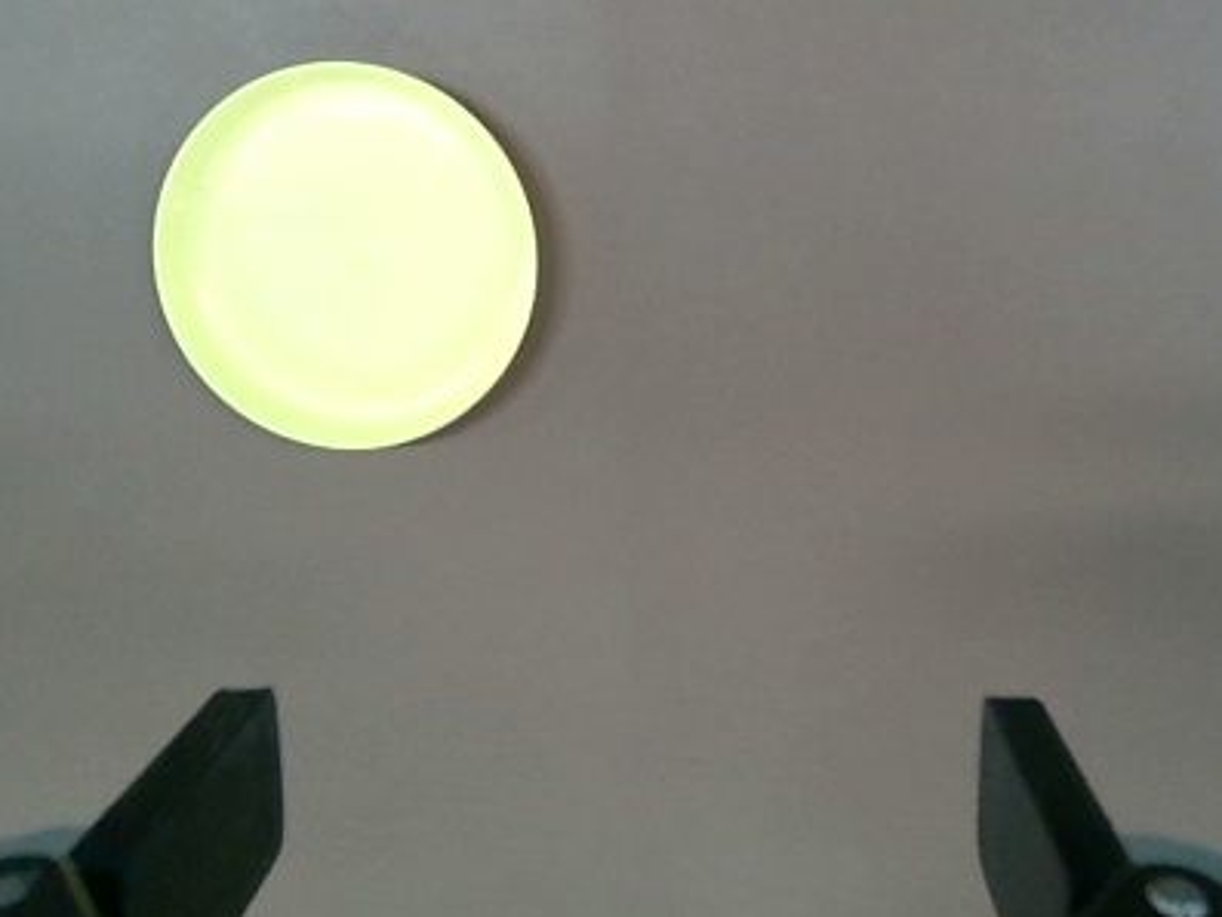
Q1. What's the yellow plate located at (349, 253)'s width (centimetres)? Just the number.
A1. 18.7

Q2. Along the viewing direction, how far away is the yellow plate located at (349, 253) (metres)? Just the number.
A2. 0.576

